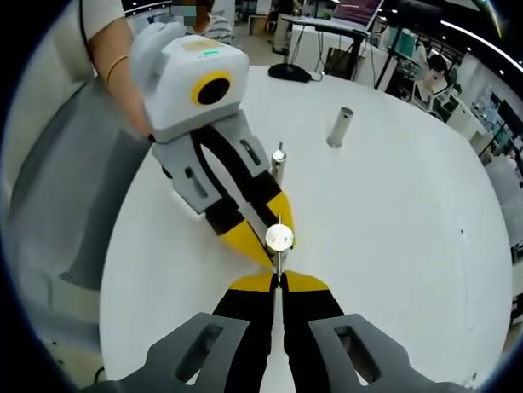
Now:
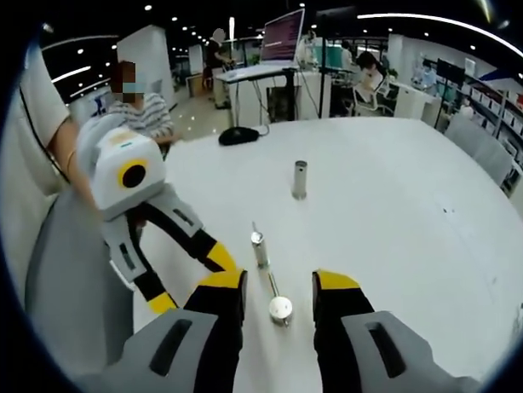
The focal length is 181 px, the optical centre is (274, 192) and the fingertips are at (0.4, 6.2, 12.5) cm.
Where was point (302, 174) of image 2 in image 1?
[345, 121]
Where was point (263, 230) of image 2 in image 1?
[288, 153]
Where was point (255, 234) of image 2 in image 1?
[279, 152]
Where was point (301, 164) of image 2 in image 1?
[347, 112]
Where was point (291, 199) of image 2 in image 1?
[325, 143]
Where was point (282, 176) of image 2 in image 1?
[322, 120]
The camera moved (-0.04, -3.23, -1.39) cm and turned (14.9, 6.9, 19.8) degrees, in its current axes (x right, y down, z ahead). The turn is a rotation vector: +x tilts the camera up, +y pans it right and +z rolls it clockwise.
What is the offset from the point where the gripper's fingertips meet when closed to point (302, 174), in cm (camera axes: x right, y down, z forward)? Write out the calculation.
Same point in image 1: (345, 121)
Lens distortion: too large to triangulate
Depth by eye ≈ 27.0 cm
Right of the camera ≈ 4.3 cm
Down from the camera ≈ -2.8 cm
From the fingertips = (right, down, depth) − fingertips = (4.3, -2.8, 27.0) − (0.4, 6.2, 12.5) = (3.9, -9.0, 14.5) cm
Would closing now pinch that exact spot? no
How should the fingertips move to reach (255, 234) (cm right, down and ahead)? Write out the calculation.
Same point in image 1: (279, 152)
Lens distortion: small
With the camera's turn undone = (279, 152) rotated by (-14.9, -6.9, -19.8) degrees = (252, 203)
Shift in y = 203 − 234 = -31 px
Pixels from centre = 203 − 192 = 11 px
Depth = (focal length × move down − pixels from centre × move ahead) ÷ shift = (181 × (-3.23) − 11 × (-1.39)) ÷ (-31) = (-584.63 − (-15.29)) ÷ (-31) = -569.34 ÷ (-31) = 18.4 cm
Right of the camera = (x − centre x) × depth ÷ focal length = (255 − 274) × 18.4 ÷ 181 = -1.9 cm
Down from the camera = (y − centre y) × depth ÷ focal length = (234 − 192) × 18.4 ÷ 181 = 4.3 cm
From the fingertips = (right, down, depth) − fingertips = (-1.9, 4.3, 18.4) − (0.4, 6.2, 12.5) = (-2.3, -1.9, 5.9) cm
Would closing now pinch that exact spot? no
